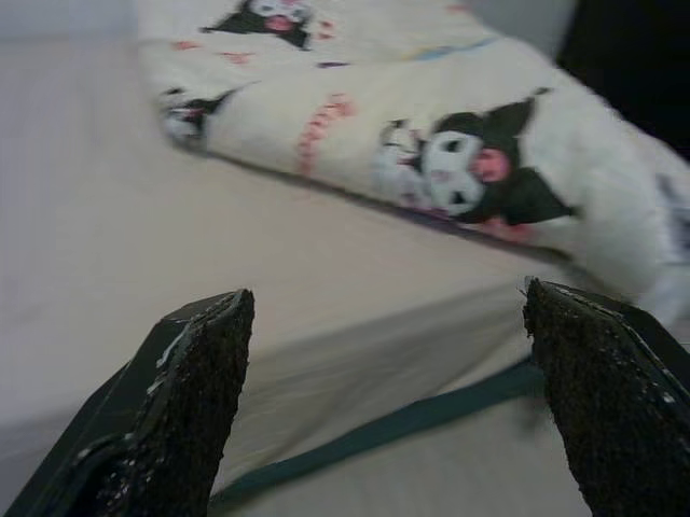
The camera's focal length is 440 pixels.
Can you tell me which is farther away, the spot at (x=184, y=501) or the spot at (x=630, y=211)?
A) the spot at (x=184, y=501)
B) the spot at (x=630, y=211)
B
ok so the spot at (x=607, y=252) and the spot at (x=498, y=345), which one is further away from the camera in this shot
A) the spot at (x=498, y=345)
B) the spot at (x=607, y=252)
A
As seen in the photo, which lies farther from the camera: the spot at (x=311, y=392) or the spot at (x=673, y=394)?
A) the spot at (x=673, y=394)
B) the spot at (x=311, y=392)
B
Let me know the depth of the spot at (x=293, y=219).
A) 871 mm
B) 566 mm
B
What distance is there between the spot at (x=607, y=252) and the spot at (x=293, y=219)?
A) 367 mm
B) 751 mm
A
